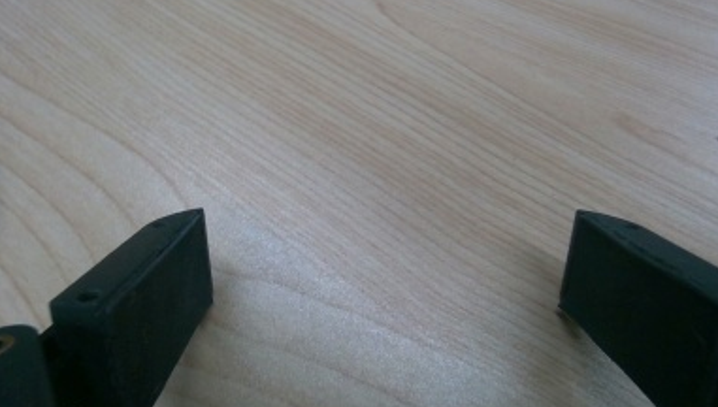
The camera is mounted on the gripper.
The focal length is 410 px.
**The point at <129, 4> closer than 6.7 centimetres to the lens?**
no

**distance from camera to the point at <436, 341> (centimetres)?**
9.5 centimetres or so.

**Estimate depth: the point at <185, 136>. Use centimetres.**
Approximately 12.1 centimetres.

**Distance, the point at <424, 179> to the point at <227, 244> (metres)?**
Around 0.056 metres.

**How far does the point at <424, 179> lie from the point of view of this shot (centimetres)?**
About 11.6 centimetres from the camera.

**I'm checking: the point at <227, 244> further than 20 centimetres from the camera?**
no

